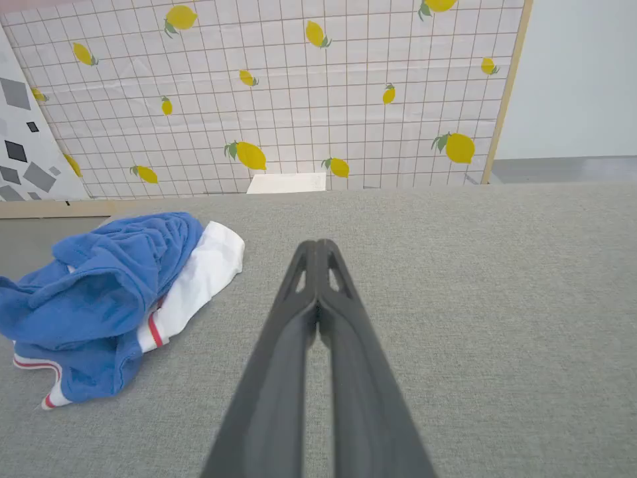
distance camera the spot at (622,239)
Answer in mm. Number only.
325
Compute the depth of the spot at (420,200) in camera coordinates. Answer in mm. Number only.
413
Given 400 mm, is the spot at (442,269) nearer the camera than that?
Yes.
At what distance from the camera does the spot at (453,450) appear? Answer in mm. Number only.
193
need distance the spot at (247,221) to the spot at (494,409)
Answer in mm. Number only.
300
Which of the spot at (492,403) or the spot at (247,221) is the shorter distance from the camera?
spot at (492,403)
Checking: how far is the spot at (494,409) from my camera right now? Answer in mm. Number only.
209
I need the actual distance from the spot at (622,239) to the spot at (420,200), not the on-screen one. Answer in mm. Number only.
204
